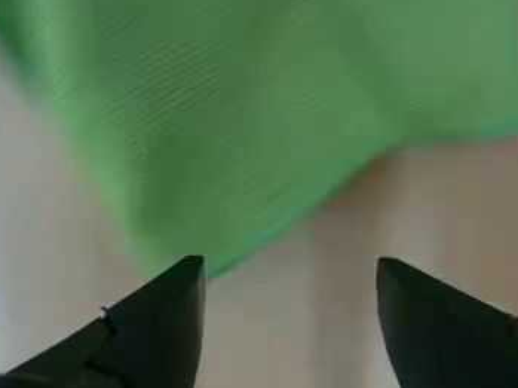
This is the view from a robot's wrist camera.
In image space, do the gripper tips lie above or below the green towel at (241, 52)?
Below
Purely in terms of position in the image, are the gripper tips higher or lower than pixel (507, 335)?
Higher
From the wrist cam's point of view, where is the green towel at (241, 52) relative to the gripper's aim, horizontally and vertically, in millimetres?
Left: 12 mm, up: 46 mm
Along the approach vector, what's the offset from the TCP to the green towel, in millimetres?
49 mm
